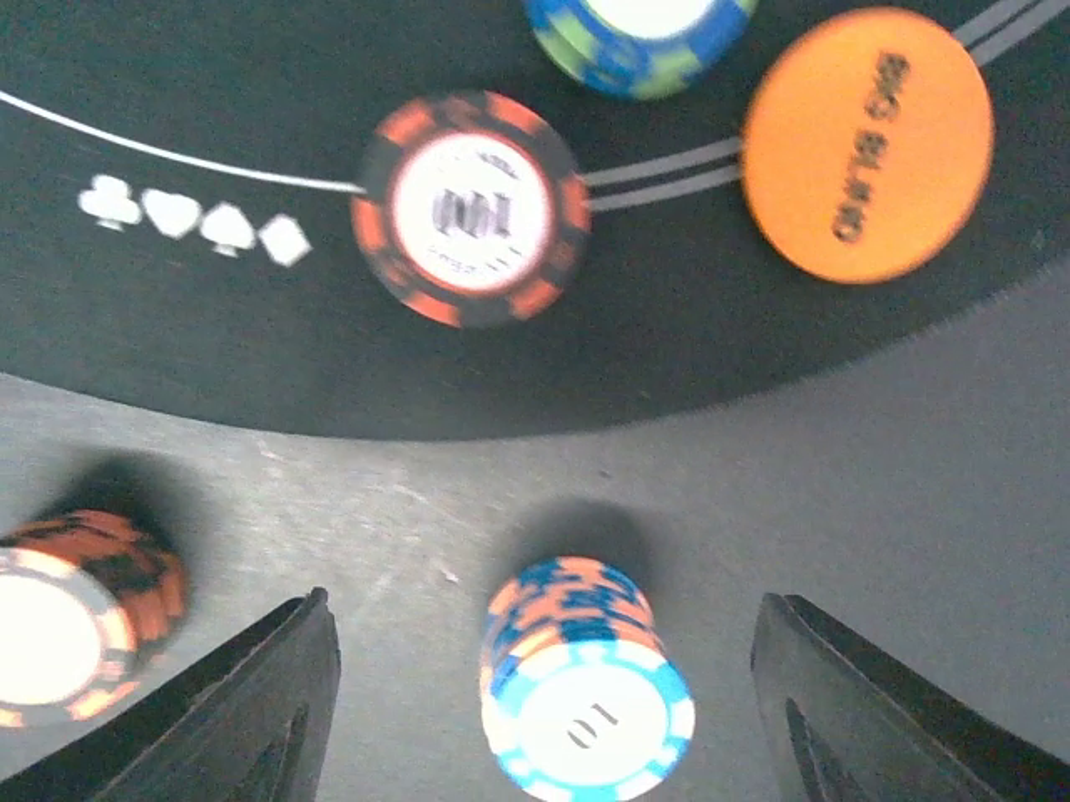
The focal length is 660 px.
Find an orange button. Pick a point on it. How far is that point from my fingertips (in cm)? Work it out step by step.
Where the fingertips would meet: pixel (547, 630), depth ~ 9.6 cm
Orange button: pixel (871, 126), depth ~ 12.4 cm
Ahead = object depth - fingertip depth = 12.4 - 9.6 = 2.8 cm
Right of the fingertips ~ 6.3 cm
Down from the fingertips ~ -8.6 cm
Total distance = sqrt(ahead**2 + right**2 + down**2) = sqrt(2.8**2 + 6.3**2 + (-8.6)**2) = 11.0 cm
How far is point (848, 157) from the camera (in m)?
0.125
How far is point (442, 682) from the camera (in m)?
0.158
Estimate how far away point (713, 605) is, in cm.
15.8
